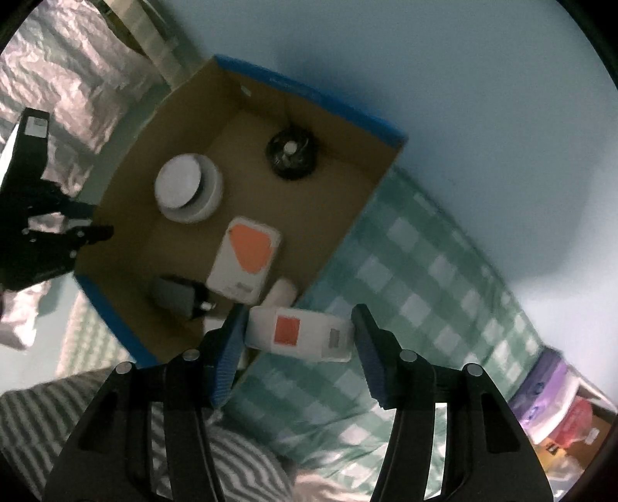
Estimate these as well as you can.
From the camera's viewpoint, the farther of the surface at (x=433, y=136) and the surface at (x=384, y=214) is the surface at (x=384, y=214).
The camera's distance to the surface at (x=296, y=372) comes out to 25.5 centimeters.
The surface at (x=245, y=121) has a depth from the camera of 29.0 centimeters.
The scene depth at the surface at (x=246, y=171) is 28.2 centimeters.
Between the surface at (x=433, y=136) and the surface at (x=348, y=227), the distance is 13.9 centimeters.
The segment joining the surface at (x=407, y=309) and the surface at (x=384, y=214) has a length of 11.7 centimeters.
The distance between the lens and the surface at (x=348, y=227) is 26.7 centimeters.
